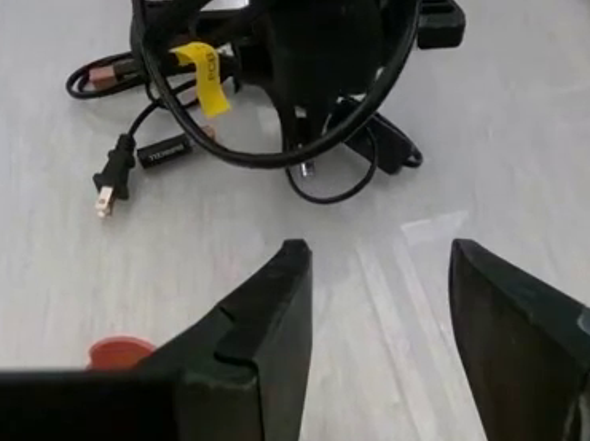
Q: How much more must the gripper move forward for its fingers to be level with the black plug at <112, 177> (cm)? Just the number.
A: 20.4
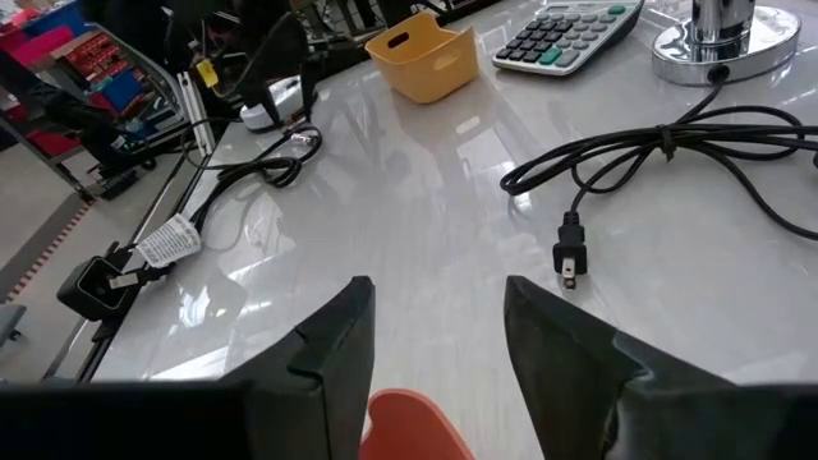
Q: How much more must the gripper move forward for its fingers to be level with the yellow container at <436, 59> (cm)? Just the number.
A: 40.4
